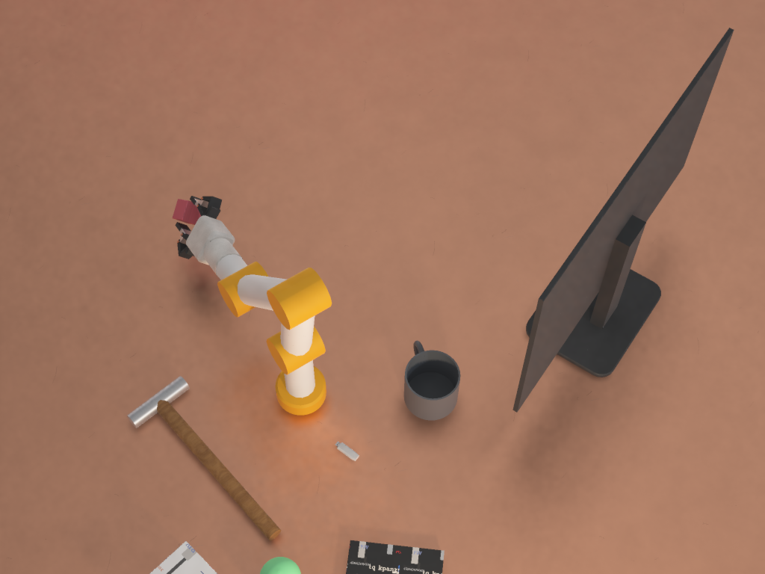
Q: Let me know whether the plug at column 347, row 451 is farther from the camera than 400 cm. (yes/no)
A: No
Q: From this vantage point, how far off is the spot at column 266, row 229?
A: 227 cm
Q: From the camera, how far is the block at column 186, row 211?
A: 215 cm
Q: How far is the spot at column 731, row 104 from me, looking through this camera?
A: 242 cm
Q: What distance separates the hammer at column 202, row 451 from the camera?
A: 202 cm
